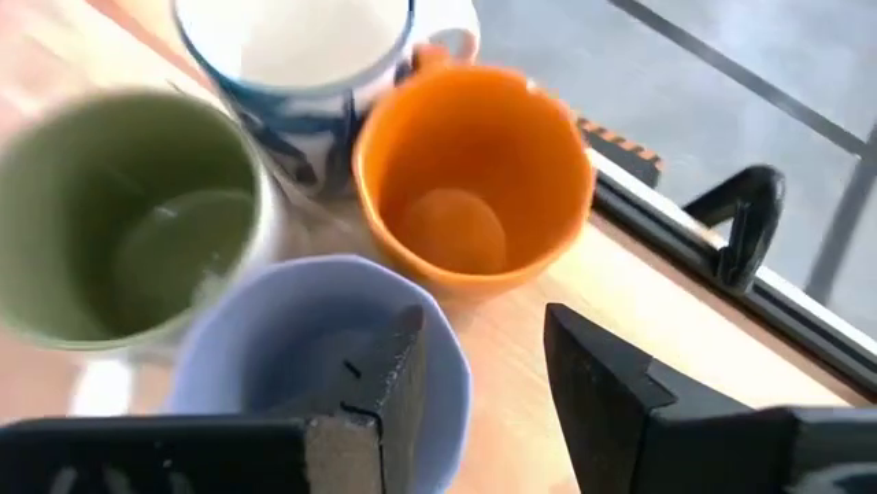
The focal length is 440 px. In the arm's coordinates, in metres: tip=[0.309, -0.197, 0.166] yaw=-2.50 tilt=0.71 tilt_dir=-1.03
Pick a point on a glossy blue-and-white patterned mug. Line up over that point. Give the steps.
Glossy blue-and-white patterned mug: at (303, 59)
Going straight down, the gripper lands at: (471, 342)
Error right in the picture ~ -0.059 m
Error up in the picture ~ 0.094 m
Picture right, in the arm's axes = (cos(yaw), sin(yaw)) = (cos(-2.50), sin(-2.50)) = (-0.801, -0.598)
Picture up, in the arm's axes = (-sin(yaw), cos(yaw)) = (0.598, -0.801)
Move = error right * picture right + error up * picture up = -0.059 * (-0.801, -0.598) + 0.094 * (0.598, -0.801) = (0.103, -0.040) m
Goal = tip + move = (0.309, -0.197) + (0.103, -0.040) = (0.412, -0.237) m
Length of the move = sqrt(0.103**2 + (-0.040)**2) = 0.110 m
Already lined up (within 0.02 m)? 0.110 >= 0.02, so no
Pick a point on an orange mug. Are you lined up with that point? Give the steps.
Orange mug: at (473, 172)
Going straight down, the gripper lands at: (471, 342)
Error right in the picture ~ 0.011 m
Error up in the picture ~ 0.095 m
Picture right, in the arm's axes = (cos(yaw), sin(yaw)) = (cos(-2.50), sin(-2.50)) = (-0.801, -0.598)
Picture up, in the arm's axes = (-sin(yaw), cos(yaw)) = (0.598, -0.801)
Move = error right * picture right + error up * picture up = 0.011 * (-0.801, -0.598) + 0.095 * (0.598, -0.801) = (0.048, -0.083) m
Goal = tip + move = (0.309, -0.197) + (0.048, -0.083) = (0.357, -0.280) m
Length of the move = sqrt(0.048**2 + (-0.083)**2) = 0.096 m
Lined up (within 0.02 m)? 0.096 >= 0.02, so no
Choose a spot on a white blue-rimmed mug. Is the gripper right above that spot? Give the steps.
White blue-rimmed mug: at (303, 118)
Going straight down, the gripper lands at: (471, 342)
Error right in the picture ~ -0.060 m
Error up in the picture ~ 0.078 m
Picture right, in the arm's axes = (cos(yaw), sin(yaw)) = (cos(-2.50), sin(-2.50)) = (-0.801, -0.598)
Picture up, in the arm's axes = (-sin(yaw), cos(yaw)) = (0.598, -0.801)
Move = error right * picture right + error up * picture up = -0.060 * (-0.801, -0.598) + 0.078 * (0.598, -0.801) = (0.095, -0.027) m
Goal = tip + move = (0.309, -0.197) + (0.095, -0.027) = (0.404, -0.224) m
Length of the move = sqrt(0.095**2 + (-0.027)**2) = 0.099 m
Lined up (within 0.02 m)? 0.099 >= 0.02, so no
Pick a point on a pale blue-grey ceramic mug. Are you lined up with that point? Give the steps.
Pale blue-grey ceramic mug: at (311, 308)
Going straight down, the gripper lands at: (471, 342)
Error right in the picture ~ -0.055 m
Error up in the picture ~ 0.015 m
Picture right, in the arm's axes = (cos(yaw), sin(yaw)) = (cos(-2.50), sin(-2.50)) = (-0.801, -0.598)
Picture up, in the arm's axes = (-sin(yaw), cos(yaw)) = (0.598, -0.801)
Move = error right * picture right + error up * picture up = -0.055 * (-0.801, -0.598) + 0.015 * (0.598, -0.801) = (0.053, 0.021) m
Goal = tip + move = (0.309, -0.197) + (0.053, 0.021) = (0.362, -0.176) m
Length of the move = sqrt(0.053**2 + 0.021**2) = 0.057 m
Lined up (within 0.02 m)? 0.057 >= 0.02, so no
